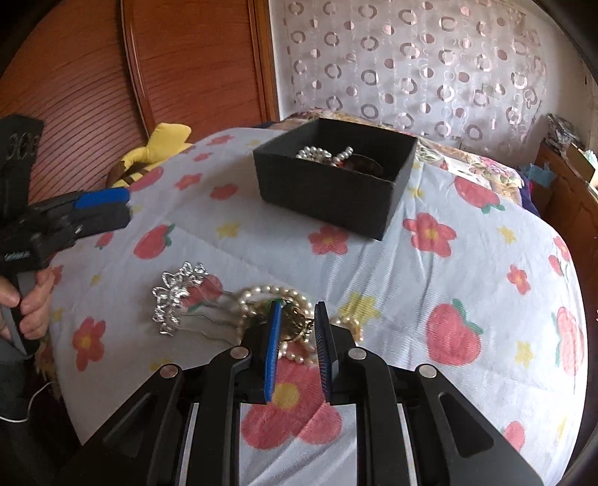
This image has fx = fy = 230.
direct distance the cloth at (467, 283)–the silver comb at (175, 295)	8.9 inches.
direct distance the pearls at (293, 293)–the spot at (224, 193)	6.3 inches.
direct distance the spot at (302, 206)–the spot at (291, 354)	5.1 inches.
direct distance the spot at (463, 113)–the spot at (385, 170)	73.1 inches.
